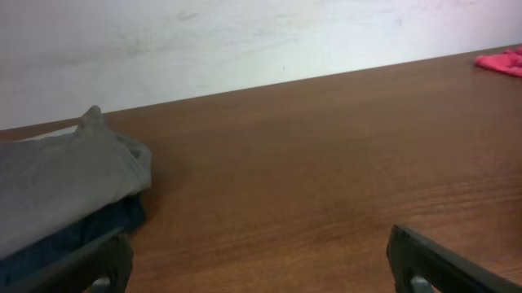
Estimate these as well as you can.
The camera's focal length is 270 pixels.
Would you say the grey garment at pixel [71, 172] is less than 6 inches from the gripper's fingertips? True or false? false
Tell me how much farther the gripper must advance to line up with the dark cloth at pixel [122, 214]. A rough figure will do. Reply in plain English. To be level with the dark cloth at pixel [122, 214], the gripper must still advance 7 inches.
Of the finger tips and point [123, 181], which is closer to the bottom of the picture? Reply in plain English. The finger tips are nearer the bottom of the picture than point [123, 181].
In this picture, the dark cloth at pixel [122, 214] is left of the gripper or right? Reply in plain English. To center on the dark cloth at pixel [122, 214], the arm must translate left.
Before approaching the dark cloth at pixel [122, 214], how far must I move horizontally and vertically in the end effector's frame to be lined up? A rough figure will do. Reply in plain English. The in-plane displacement from the gripper axis to the dark cloth at pixel [122, 214] amounts to 6 inches left and 5 inches down.
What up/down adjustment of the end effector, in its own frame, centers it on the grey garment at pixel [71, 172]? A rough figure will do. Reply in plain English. The up/down move of the end effector in its own frame that lines it up with the grey garment at pixel [71, 172] is 3 inches down.
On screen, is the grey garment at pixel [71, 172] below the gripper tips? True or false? False.
